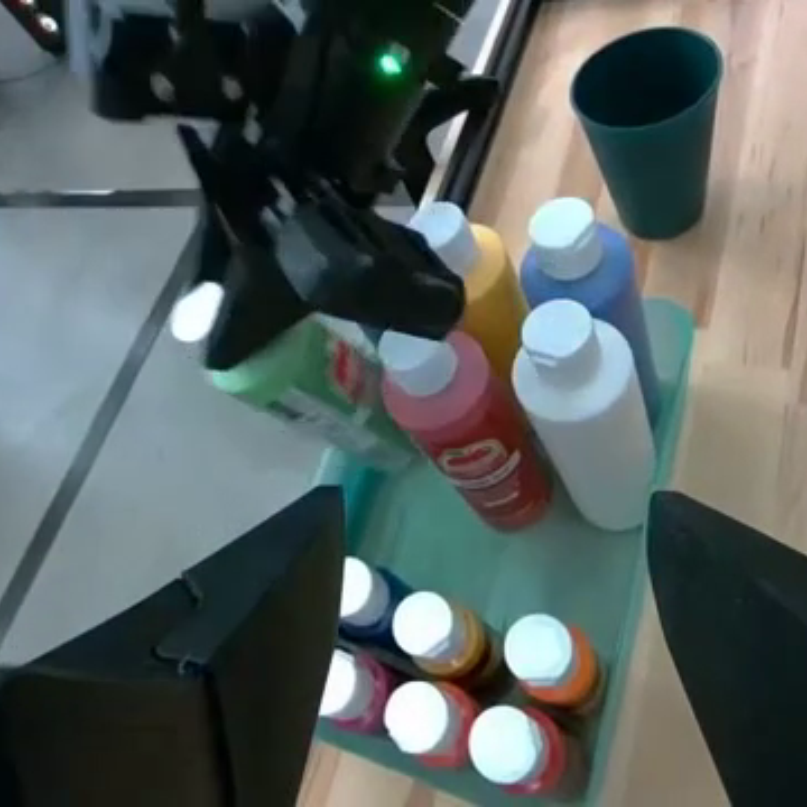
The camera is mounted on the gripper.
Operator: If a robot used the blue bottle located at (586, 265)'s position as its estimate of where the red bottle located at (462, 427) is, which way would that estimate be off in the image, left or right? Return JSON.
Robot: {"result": "right"}
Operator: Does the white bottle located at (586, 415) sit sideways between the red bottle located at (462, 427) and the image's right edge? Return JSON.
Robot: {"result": "yes"}
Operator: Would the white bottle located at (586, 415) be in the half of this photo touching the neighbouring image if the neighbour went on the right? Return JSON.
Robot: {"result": "yes"}
